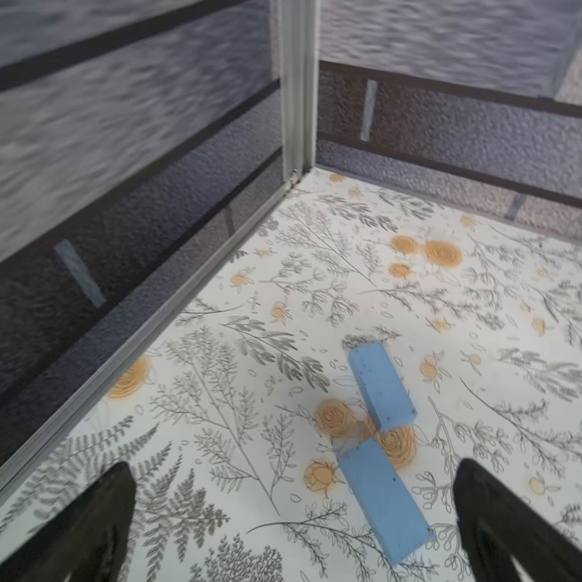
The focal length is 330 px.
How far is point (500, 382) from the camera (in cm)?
26.4
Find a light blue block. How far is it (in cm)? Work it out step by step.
Position in the image: (389, 508)
Edge pixels: (363, 512), (406, 489)
Apparent size = √((406 − 363)² + (512 − 489)²) = 49 px
Physical size ≈ 3.1 cm
Distance from the camera = focal length × physical size ÷ apparent size = 330 × 3.1 ÷ 49 = 20.9 cm
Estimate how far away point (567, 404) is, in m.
0.253
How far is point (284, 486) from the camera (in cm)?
22.1
